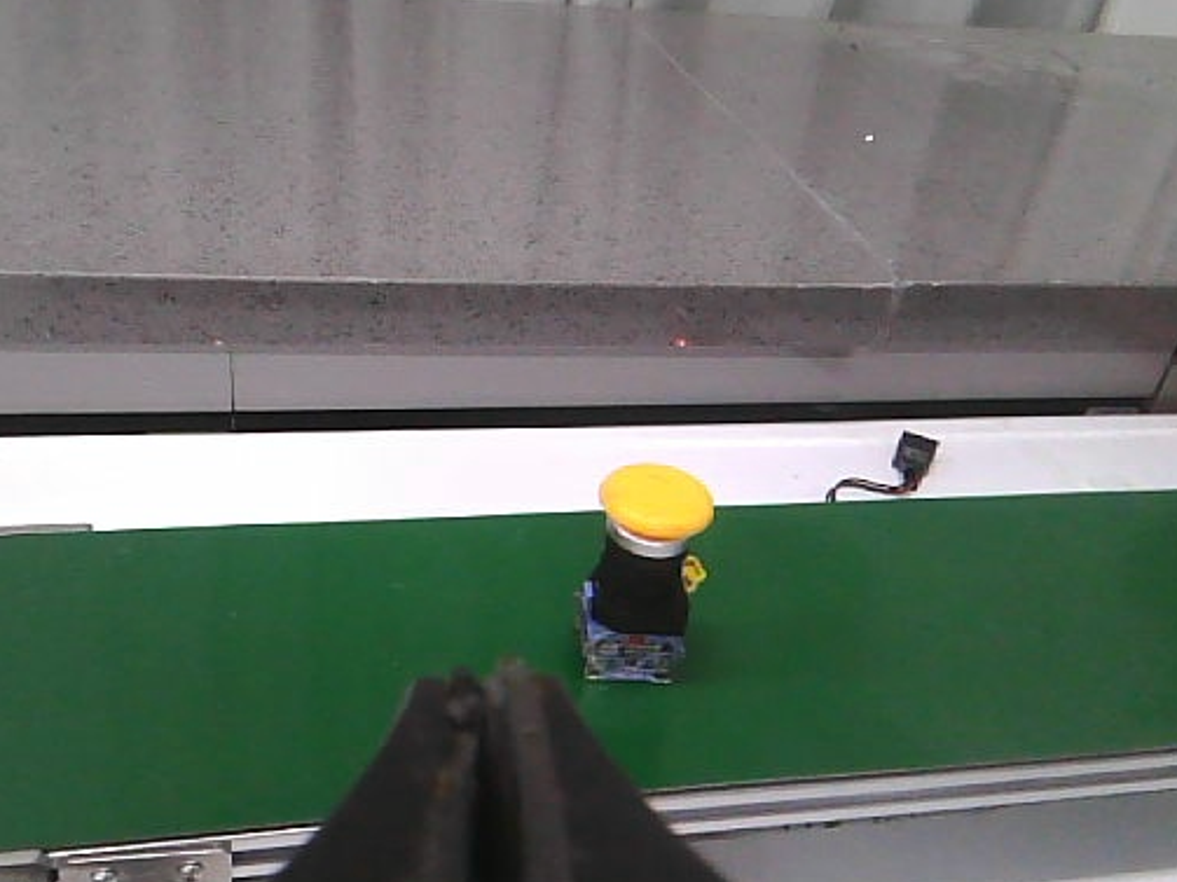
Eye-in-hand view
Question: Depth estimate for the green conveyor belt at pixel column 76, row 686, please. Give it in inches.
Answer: About 15.2 in

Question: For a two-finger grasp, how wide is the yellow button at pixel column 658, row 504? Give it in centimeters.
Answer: About 3.7 cm

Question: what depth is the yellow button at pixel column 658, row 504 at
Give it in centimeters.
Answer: About 37.8 cm

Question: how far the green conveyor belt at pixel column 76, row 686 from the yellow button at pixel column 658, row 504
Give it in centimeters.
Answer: About 20.3 cm

